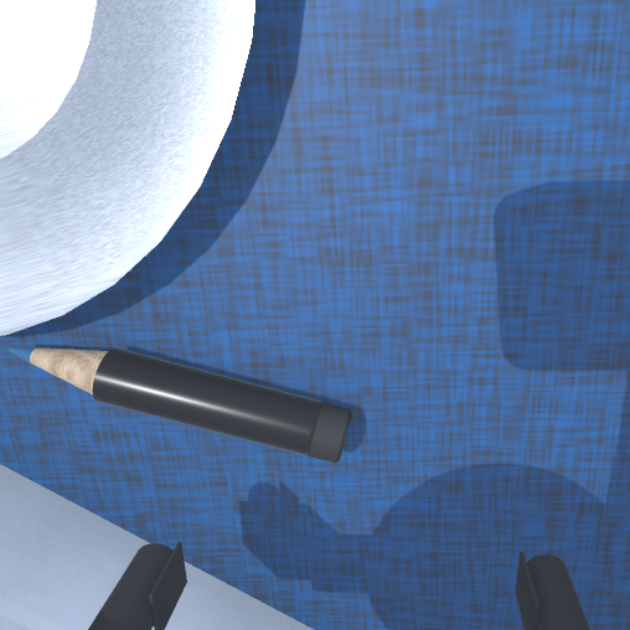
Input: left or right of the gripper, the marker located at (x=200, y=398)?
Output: left
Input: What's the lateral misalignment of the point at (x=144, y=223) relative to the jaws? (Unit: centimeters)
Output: left 5.0 centimeters
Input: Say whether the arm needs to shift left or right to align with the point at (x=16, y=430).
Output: left
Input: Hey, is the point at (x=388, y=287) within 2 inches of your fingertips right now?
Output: no
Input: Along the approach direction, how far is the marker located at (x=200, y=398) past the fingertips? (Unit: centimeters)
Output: 3.0 centimeters
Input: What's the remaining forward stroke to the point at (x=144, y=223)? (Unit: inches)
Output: 1.1 inches
